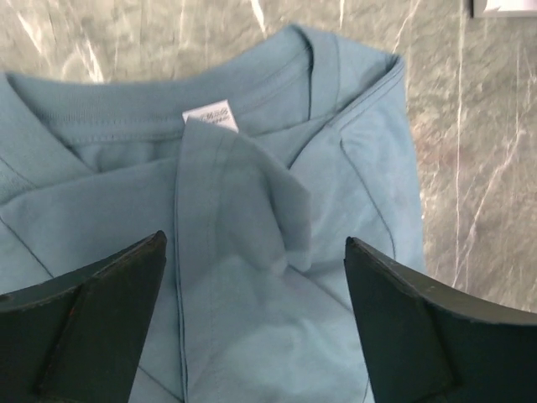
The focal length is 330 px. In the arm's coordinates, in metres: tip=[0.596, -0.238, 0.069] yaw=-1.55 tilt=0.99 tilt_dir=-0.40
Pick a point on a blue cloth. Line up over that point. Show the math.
Blue cloth: pixel (256, 206)
Where the gripper would land: (216, 233)
Gap right in the image ≈ 0.023 m
Gap up in the image ≈ 0.016 m
Image right, in the arm's axes = (cos(yaw), sin(yaw)) = (cos(-1.55), sin(-1.55)) = (0.021, -1.000)
Image up, in the arm's axes = (-sin(yaw), cos(yaw)) = (1.000, 0.021)
Move = gap right · image right + gap up · image up = 0.023 · (0.021, -1.000) + 0.016 · (1.000, 0.021) = (0.016, -0.023) m
Goal = tip + move = (0.596, -0.238) + (0.016, -0.023) = (0.612, -0.261) m
Length of the move = √(0.016² + (-0.023)²) = 0.028 m
Lined up before moving (within 0.02 m)? 0.028 ≥ 0.02, so no
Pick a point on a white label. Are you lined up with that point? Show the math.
White label: pixel (216, 113)
Where the gripper would land: (216, 233)
Gap right in the image ≈ -0.001 m
Gap up in the image ≈ 0.067 m
Image right, in the arm's axes = (cos(yaw), sin(yaw)) = (cos(-1.55), sin(-1.55)) = (0.021, -1.000)
Image up, in the arm's axes = (-sin(yaw), cos(yaw)) = (1.000, 0.021)
Move = gap right · image right + gap up · image up = -0.001 · (0.021, -1.000) + 0.067 · (1.000, 0.021) = (0.067, 0.002) m
Goal = tip + move = (0.596, -0.238) + (0.067, 0.002) = (0.663, -0.236) m
Length of the move = √(0.067² + 0.002²) = 0.067 m
Lined up (within 0.02 m)? 0.067 ≥ 0.02, so no
